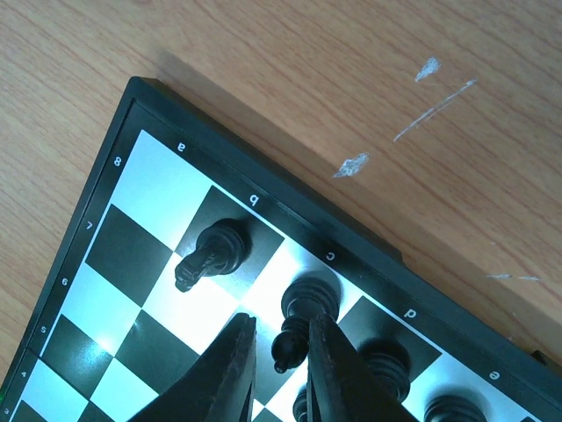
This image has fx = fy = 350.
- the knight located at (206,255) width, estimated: 1.5 centimetres
